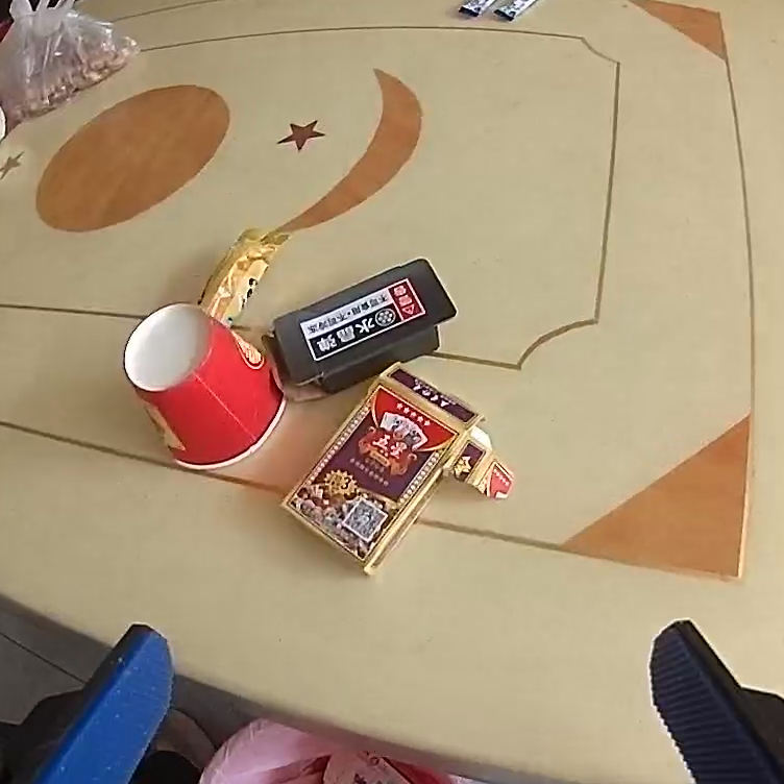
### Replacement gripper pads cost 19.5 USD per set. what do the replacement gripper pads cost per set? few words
19.5 USD per set

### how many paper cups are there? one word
One

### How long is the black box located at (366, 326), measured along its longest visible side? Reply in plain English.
That's around 4.2 inches.

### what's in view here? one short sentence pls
A paper cup, a playing card box, a black box, a yellow wrapper, a few small packets and plastic bags around a table.

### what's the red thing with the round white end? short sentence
It's a paper cup turned upside down.

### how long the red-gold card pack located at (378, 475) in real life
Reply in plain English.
Around 3.9 inches long.

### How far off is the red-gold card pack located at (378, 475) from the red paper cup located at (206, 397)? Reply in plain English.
Straight line: 3.8 inches.

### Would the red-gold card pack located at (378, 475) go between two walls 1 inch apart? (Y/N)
N

